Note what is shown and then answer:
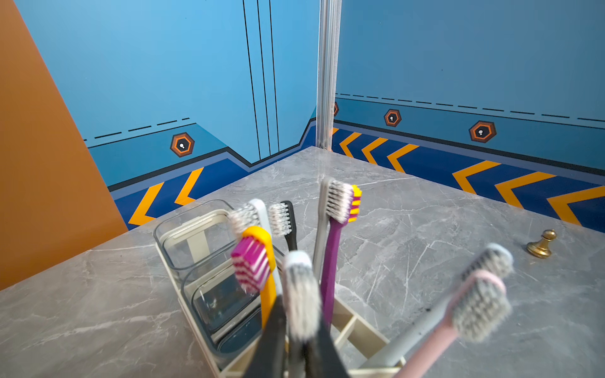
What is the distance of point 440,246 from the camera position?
0.335 m

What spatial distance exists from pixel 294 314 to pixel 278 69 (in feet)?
1.884

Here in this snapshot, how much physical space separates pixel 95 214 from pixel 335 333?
0.447 m

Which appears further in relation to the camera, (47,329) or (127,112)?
(127,112)

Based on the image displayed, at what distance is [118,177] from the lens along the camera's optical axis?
36.1 centimetres

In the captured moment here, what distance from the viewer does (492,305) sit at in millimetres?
71

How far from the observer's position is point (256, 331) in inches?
2.79

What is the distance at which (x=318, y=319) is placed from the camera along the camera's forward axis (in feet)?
0.230

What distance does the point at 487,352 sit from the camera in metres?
0.216

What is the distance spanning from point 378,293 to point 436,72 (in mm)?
483

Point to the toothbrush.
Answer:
(301, 294)

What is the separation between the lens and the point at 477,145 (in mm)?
483

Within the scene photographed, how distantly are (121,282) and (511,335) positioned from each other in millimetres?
478

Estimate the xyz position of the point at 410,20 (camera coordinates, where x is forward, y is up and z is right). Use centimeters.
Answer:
(48.7, 35.5, 26.4)

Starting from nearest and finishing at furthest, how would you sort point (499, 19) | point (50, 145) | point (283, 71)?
point (50, 145)
point (499, 19)
point (283, 71)

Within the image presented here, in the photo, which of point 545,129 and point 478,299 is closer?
point 478,299

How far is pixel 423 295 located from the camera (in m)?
0.268

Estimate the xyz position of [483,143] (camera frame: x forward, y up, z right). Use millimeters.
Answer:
(475, 87, 420)
